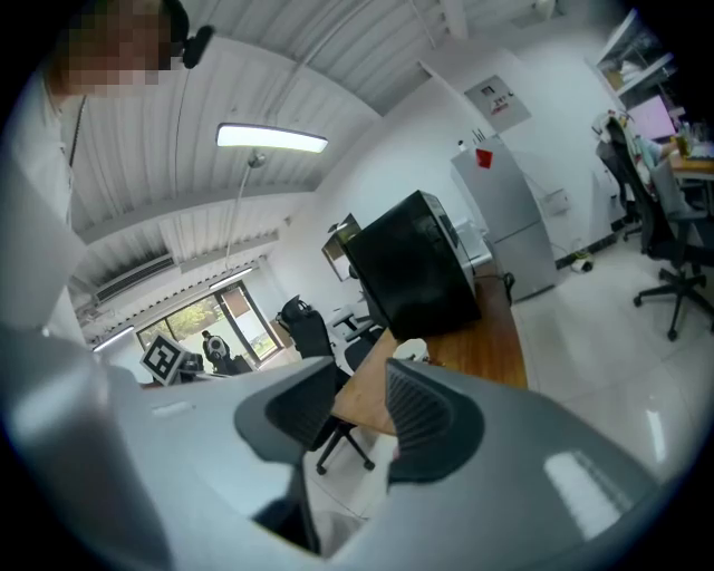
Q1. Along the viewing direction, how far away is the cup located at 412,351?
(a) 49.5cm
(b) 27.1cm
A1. a

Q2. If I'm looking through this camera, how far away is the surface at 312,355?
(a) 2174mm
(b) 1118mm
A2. b

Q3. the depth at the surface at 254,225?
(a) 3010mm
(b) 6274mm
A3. a

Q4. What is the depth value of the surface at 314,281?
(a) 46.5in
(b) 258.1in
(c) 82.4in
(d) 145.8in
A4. d

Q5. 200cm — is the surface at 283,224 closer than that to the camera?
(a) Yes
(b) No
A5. b

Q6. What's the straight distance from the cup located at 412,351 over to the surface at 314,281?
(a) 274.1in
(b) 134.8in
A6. b

